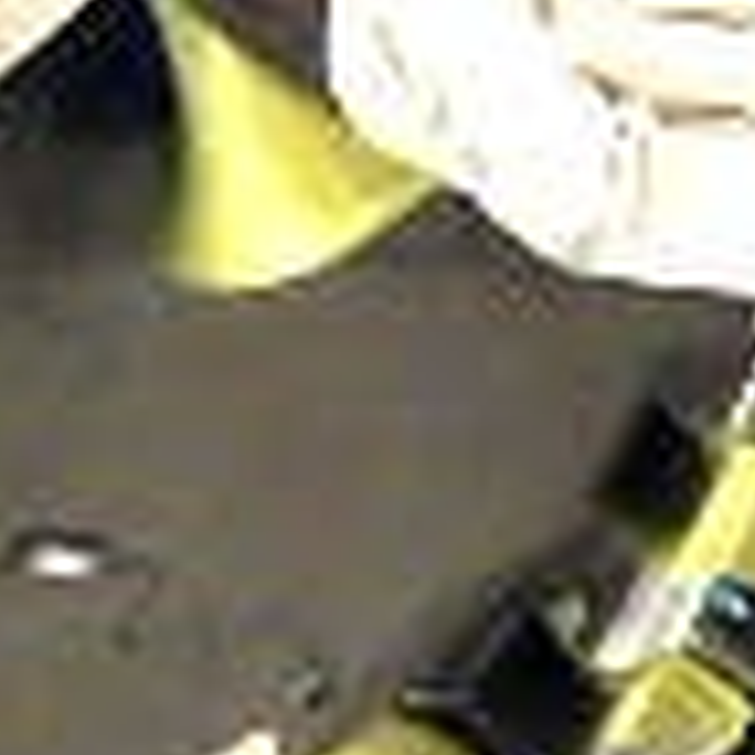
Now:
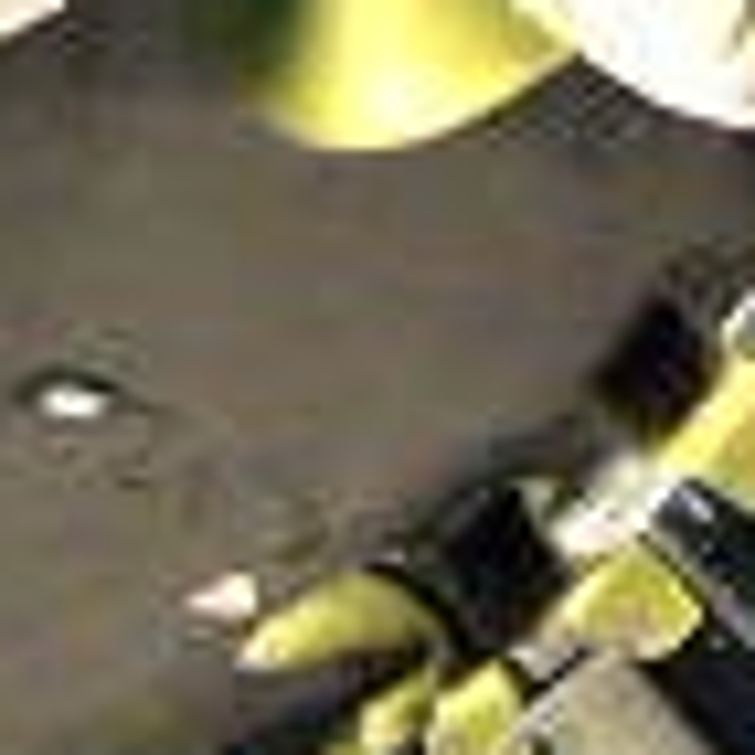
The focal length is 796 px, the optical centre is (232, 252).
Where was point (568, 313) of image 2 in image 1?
[560, 430]
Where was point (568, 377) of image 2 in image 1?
[572, 493]
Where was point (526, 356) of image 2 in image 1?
[524, 477]
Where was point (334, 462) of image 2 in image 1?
[342, 605]
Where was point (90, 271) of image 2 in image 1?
[65, 434]
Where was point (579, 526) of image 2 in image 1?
[619, 647]
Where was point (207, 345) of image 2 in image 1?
[189, 498]
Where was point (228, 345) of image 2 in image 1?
[210, 496]
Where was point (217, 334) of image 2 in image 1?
[198, 486]
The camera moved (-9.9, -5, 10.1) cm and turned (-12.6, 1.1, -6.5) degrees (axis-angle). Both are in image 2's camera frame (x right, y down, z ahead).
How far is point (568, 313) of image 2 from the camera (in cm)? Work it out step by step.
Match in image 1: (560, 430)
Lens distortion: too large to triangulate
Estimated depth: about 217.4 cm
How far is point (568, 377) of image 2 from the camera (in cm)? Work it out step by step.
Match in image 1: (572, 493)
Lens distortion: too large to triangulate
Estimated depth: about 245.7 cm
